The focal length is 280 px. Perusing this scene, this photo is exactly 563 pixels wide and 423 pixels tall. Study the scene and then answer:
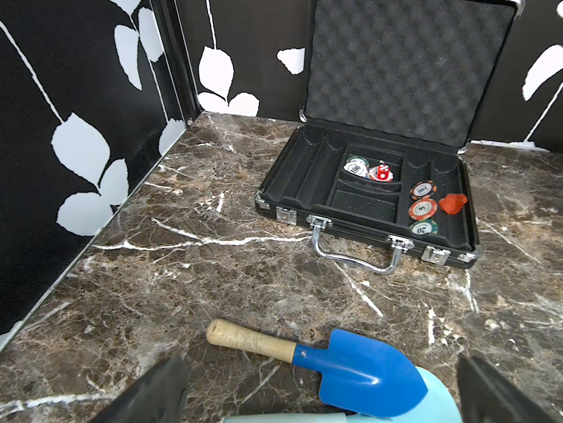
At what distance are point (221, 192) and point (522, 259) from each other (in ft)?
1.432

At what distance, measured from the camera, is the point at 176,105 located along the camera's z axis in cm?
62.7

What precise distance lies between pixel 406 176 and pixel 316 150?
16.0 centimetres

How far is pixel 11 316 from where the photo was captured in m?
0.364

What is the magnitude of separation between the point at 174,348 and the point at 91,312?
0.102m

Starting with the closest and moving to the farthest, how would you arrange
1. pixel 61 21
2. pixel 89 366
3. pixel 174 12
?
pixel 89 366
pixel 61 21
pixel 174 12

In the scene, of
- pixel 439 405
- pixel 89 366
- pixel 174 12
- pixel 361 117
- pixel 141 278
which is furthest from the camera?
pixel 174 12

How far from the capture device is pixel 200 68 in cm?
60.4

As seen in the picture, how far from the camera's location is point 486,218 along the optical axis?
391 millimetres

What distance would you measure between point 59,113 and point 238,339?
345 millimetres

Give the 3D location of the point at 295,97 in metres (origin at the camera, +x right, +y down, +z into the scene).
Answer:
(0.032, -0.225, 0.593)

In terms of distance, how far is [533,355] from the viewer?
261 mm

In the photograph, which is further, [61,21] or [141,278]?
[61,21]

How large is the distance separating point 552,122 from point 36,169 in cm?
85.2

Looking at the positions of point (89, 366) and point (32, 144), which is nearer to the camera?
point (89, 366)

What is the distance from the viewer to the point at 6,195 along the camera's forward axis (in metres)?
0.348

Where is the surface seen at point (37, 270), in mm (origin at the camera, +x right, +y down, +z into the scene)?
(-291, 67, 387)

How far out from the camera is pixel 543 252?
1.131ft

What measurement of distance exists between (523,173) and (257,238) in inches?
19.25

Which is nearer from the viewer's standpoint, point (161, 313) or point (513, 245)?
point (161, 313)

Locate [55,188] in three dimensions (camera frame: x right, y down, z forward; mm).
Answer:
(-280, -27, 398)

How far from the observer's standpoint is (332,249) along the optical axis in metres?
0.368

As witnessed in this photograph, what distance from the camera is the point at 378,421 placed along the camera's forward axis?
0.234 meters
